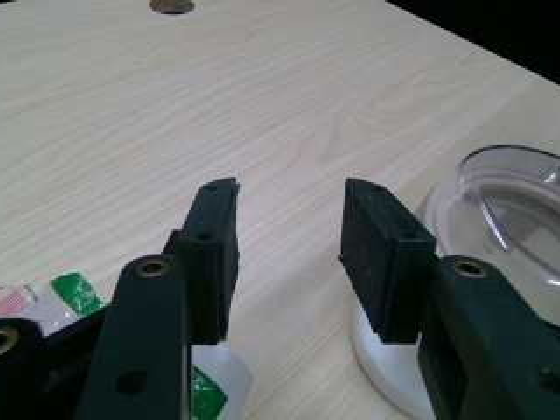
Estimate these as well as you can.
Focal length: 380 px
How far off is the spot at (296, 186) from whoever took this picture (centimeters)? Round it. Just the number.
27
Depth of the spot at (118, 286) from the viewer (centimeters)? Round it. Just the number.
7
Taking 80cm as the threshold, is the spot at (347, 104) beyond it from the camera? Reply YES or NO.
NO
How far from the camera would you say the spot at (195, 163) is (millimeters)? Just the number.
267
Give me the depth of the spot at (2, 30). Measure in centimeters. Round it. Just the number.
34
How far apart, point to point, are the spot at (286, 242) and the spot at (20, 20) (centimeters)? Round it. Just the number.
35
